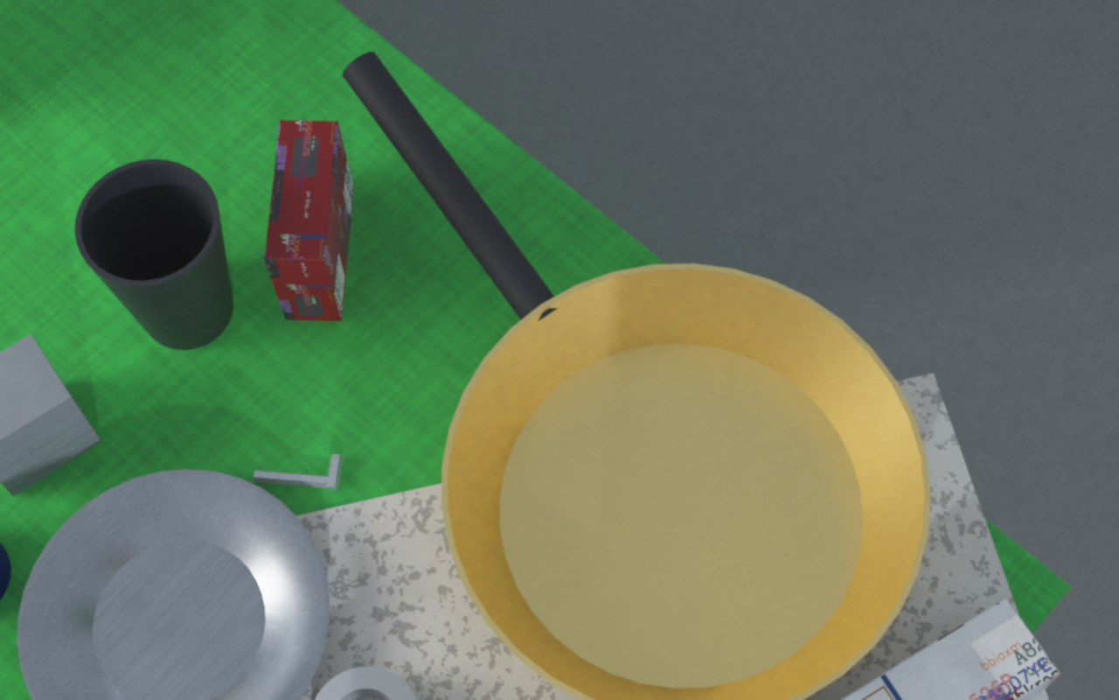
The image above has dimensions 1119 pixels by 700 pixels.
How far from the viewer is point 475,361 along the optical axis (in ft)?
3.103

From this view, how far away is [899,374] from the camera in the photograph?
5.245 ft

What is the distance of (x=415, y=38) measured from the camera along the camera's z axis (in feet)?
5.755

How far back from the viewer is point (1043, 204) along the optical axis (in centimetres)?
167.0

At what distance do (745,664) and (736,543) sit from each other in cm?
6.2

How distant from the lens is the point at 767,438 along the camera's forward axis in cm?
92.0

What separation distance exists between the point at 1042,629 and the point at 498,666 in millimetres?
768

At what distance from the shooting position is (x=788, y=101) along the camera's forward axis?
5.641 ft

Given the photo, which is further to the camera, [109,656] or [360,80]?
[360,80]

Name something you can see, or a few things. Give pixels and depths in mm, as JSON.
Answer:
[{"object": "pan", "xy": [670, 469], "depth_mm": 913}, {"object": "box", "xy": [309, 220], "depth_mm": 900}]

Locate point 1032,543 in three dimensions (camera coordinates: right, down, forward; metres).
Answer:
(0.410, 0.168, 1.531)

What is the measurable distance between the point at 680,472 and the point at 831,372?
0.094 metres

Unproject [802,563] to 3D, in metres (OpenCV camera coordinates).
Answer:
(0.122, 0.107, 0.892)

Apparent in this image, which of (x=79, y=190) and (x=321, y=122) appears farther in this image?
(x=79, y=190)

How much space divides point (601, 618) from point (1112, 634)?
2.524 feet

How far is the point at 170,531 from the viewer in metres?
0.900

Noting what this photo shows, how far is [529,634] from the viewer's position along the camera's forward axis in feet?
2.812

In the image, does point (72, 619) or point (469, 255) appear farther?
point (469, 255)
